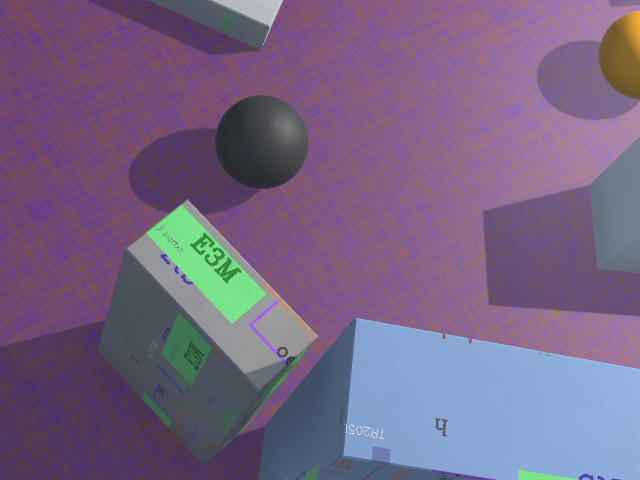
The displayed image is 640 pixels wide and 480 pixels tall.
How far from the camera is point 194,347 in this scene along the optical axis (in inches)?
23.23

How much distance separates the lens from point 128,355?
67.9 cm

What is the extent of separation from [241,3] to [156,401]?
261mm

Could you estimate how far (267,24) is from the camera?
2.599 ft

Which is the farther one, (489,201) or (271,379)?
(489,201)

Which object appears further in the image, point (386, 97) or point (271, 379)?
point (386, 97)

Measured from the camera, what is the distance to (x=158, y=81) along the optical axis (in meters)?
0.793

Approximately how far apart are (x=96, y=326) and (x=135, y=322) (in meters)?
0.099

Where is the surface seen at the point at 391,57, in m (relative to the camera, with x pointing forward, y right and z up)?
(0.841, 0.048, 0.122)

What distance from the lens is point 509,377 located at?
0.553 m

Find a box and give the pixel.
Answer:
[199,331]

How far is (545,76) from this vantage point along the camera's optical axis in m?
0.865

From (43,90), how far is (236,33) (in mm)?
129

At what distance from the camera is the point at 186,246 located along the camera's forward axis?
0.581 meters

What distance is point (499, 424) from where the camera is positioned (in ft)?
1.784

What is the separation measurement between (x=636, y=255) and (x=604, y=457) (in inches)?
10.66

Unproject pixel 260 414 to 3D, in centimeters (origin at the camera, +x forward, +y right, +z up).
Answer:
(72.8, -3.4, -10.1)

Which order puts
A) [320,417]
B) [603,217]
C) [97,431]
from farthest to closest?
[603,217], [97,431], [320,417]
